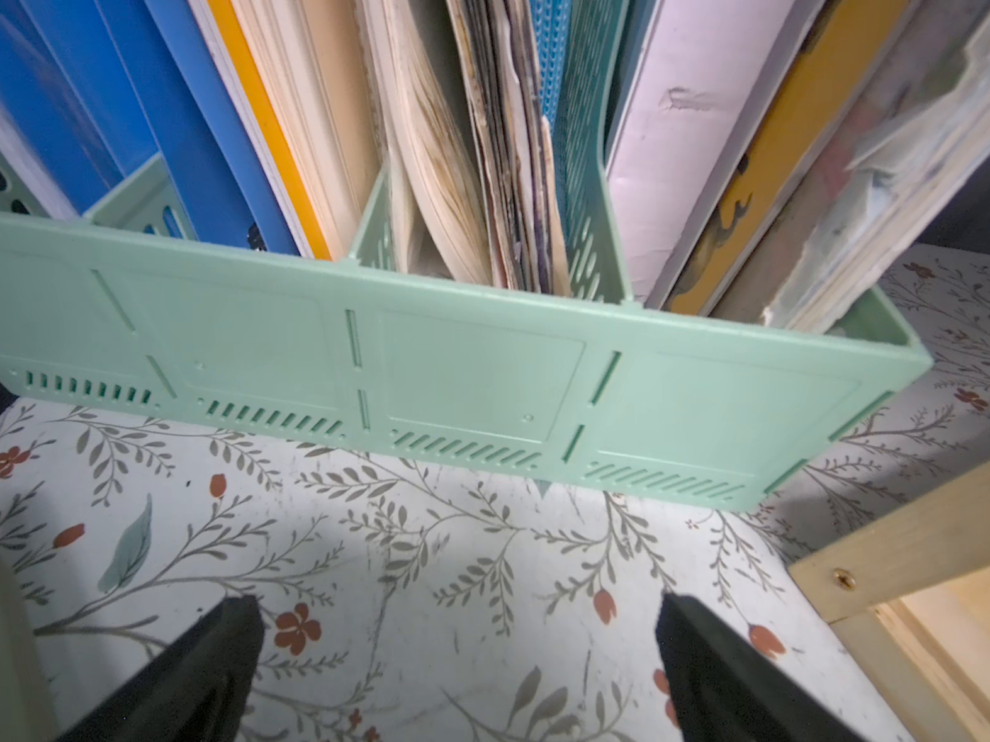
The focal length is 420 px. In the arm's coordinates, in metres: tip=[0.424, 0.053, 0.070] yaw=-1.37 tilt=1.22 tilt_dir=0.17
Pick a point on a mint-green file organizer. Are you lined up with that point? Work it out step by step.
Mint-green file organizer: pixel (440, 379)
Spot straight below the gripper: (441, 674)
Offset right in the image ≈ -0.004 m
Offset up in the image ≈ 0.069 m
Image right, in the arm's axes = (cos(yaw), sin(yaw)) = (cos(-1.37), sin(-1.37)) = (0.199, -0.980)
Image up, in the arm's axes = (-sin(yaw), cos(yaw)) = (0.980, 0.199)
Move = offset right × image right + offset up × image up = -0.004 × (0.199, -0.980) + 0.069 × (0.980, 0.199) = (0.067, 0.018) m
Target = tip + move = (0.424, 0.053) + (0.067, 0.018) = (0.491, 0.071) m
Length of the move = √(0.067² + 0.018²) = 0.069 m
Lined up (within 0.02 m)? 0.069 ≥ 0.02, so no
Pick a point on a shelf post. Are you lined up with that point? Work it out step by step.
Shelf post: pixel (928, 542)
Spot straight below the gripper: (441, 674)
Offset right in the image ≈ 0.138 m
Offset up in the image ≈ 0.022 m
Image right, in the arm's axes = (cos(yaw), sin(yaw)) = (cos(-1.37), sin(-1.37)) = (0.199, -0.980)
Image up, in the arm's axes = (-sin(yaw), cos(yaw)) = (0.980, 0.199)
Move = offset right × image right + offset up × image up = 0.138 × (0.199, -0.980) + 0.022 × (0.980, 0.199) = (0.049, -0.131) m
Target = tip + move = (0.424, 0.053) + (0.049, -0.131) = (0.473, -0.078) m
Length of the move = √(0.049² + (-0.131)²) = 0.140 m
Lined up (within 0.02 m)? 0.140 ≥ 0.02, so no
